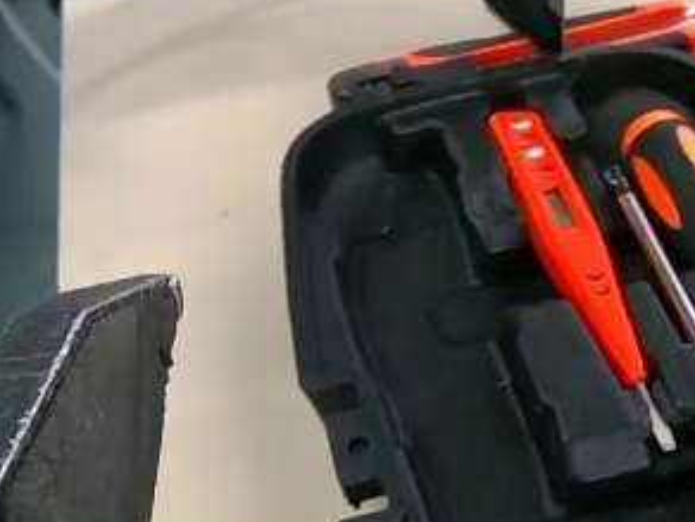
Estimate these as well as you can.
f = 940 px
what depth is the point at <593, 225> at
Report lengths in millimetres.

263mm

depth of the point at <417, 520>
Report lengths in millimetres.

205mm

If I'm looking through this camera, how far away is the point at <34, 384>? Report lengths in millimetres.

68mm

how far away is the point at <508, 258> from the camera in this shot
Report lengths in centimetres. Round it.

27cm

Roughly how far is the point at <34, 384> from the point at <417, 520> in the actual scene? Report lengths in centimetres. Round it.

15cm

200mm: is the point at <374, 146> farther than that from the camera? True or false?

true

